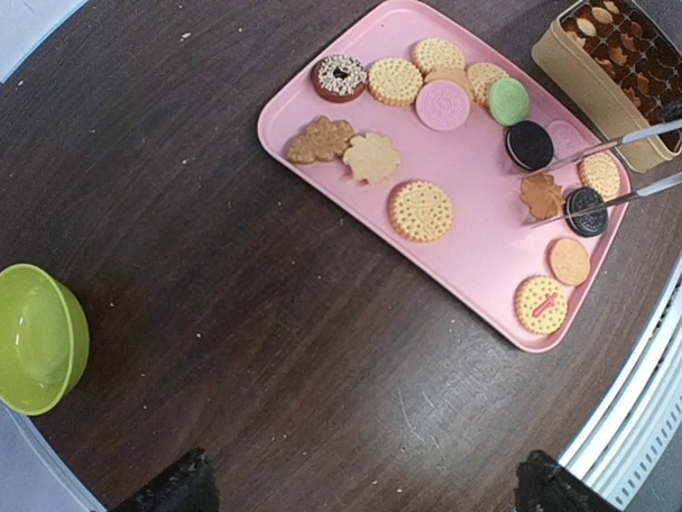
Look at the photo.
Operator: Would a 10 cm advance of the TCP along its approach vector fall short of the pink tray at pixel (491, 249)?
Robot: Yes.
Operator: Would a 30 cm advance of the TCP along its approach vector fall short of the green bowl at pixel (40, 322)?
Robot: No.
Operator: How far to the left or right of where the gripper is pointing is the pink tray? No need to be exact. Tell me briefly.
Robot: About 10 cm right.
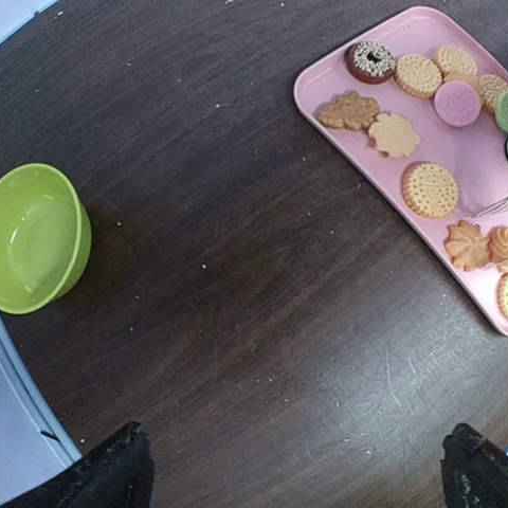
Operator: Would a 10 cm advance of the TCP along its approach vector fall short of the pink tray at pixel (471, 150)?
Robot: Yes.
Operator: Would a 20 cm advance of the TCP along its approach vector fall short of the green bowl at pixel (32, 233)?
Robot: No.
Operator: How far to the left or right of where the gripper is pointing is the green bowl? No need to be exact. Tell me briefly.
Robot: About 23 cm left.
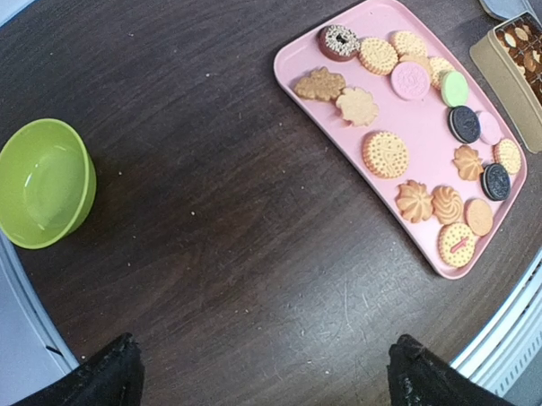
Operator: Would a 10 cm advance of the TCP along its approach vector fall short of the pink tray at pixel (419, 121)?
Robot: Yes.
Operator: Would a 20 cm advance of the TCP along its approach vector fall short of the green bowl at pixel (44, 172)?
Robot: No.
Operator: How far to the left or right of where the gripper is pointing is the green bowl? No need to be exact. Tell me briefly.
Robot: About 22 cm left.
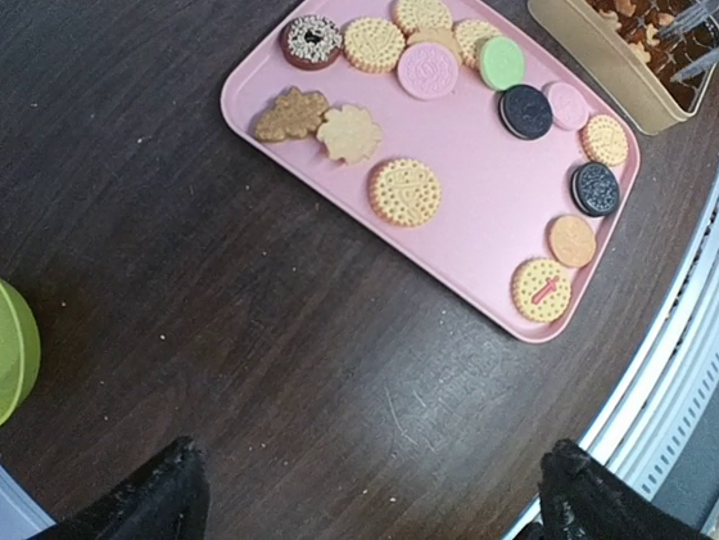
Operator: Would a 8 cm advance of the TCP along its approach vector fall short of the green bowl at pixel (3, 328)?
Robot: Yes.
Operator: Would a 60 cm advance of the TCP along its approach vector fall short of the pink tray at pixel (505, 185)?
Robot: No.
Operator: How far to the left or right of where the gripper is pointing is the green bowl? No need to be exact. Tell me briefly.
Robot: About 27 cm left.
